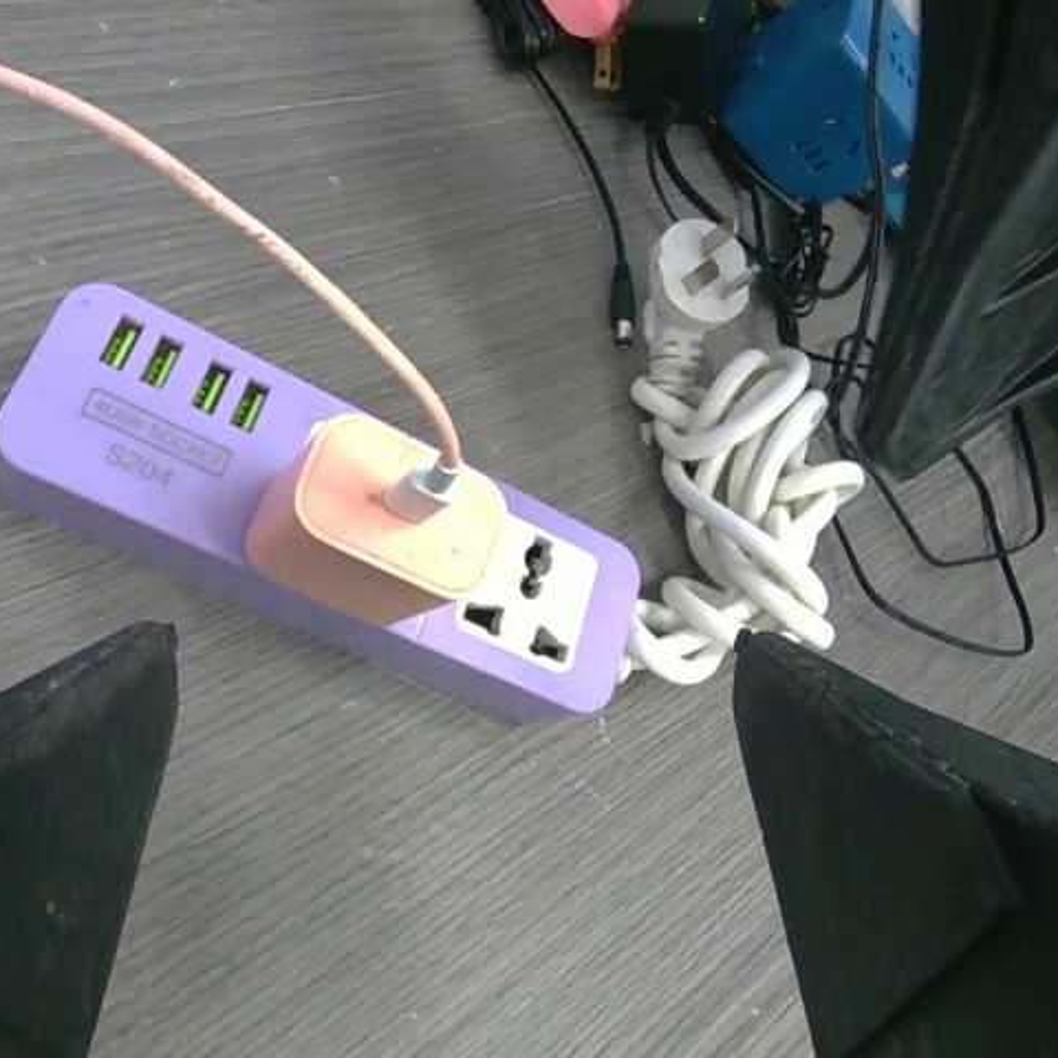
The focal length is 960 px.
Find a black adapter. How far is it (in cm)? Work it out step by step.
Location: (679, 42)
Endpoints: (620, 62), (735, 62)
Size in pixels = 735 - 620 = 115 px
Real size: about 4.5 cm
Depth = focal length * real size / size in pixels = 960 * 4.5 / 115 = 37.6 cm
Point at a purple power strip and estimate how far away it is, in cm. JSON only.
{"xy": [142, 468], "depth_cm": 20.8}
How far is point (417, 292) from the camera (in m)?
0.299
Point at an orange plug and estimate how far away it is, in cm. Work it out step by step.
Location: (375, 563)
Endpoints: (279, 477), (480, 577)
Size in pixels = sqrt((480 - 279)^2 + (577 - 477)^2) = 225 px
Real size: about 4.3 cm
Depth = focal length * real size / size in pixels = 960 * 4.3 / 225 = 18.3 cm
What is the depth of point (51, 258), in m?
0.246
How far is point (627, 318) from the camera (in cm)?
33.1
